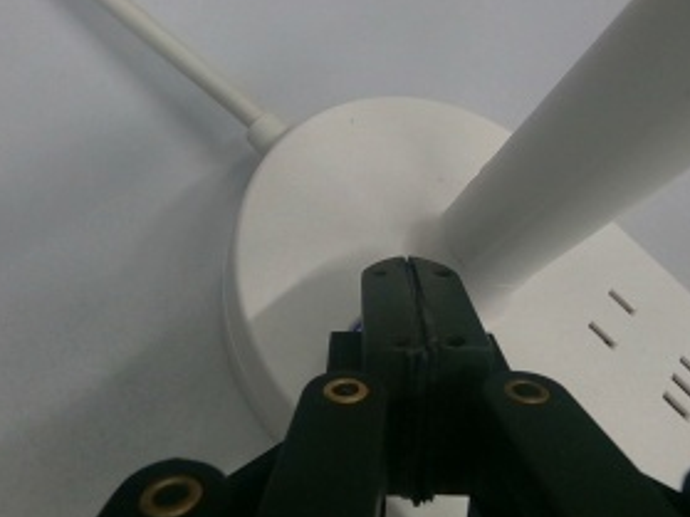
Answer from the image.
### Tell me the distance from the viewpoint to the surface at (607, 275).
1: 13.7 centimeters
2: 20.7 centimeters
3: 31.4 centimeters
1

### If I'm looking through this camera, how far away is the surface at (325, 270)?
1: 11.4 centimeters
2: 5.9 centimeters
1

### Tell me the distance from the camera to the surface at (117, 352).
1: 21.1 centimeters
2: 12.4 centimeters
2

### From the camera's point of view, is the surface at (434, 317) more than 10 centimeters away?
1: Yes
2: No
2

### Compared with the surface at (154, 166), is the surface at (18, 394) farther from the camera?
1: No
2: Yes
1

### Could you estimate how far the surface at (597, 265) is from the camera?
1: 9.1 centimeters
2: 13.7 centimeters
2

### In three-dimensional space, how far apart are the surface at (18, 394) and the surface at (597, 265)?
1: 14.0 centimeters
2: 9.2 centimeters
1

